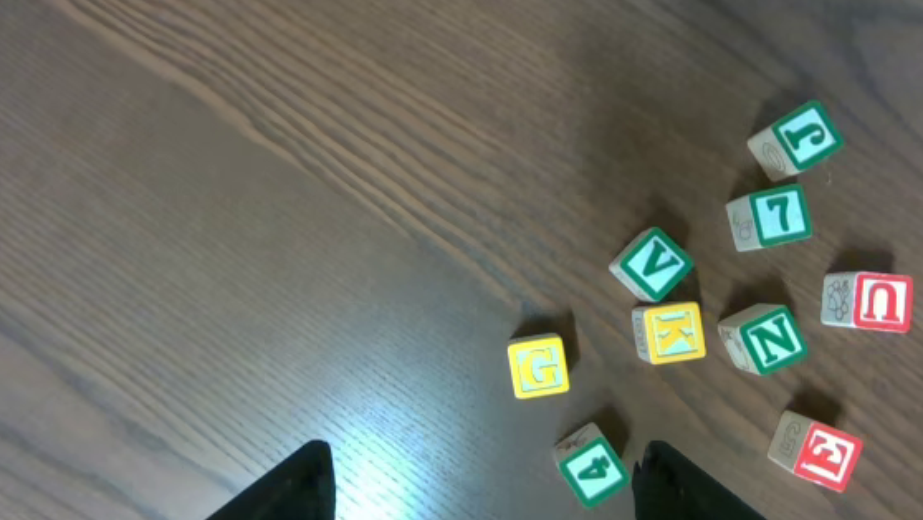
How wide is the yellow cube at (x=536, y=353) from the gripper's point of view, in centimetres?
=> Roughly 2.9 cm.
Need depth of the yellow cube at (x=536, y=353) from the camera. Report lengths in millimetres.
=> Looks like 294 mm.
